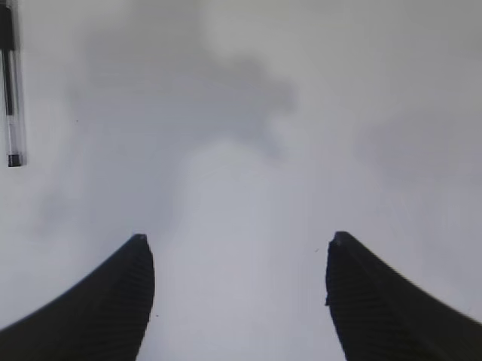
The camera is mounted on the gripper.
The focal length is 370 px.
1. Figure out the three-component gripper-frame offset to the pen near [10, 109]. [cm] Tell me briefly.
Shift 16.0 cm to the left, 0.0 cm up and 16.5 cm forward.
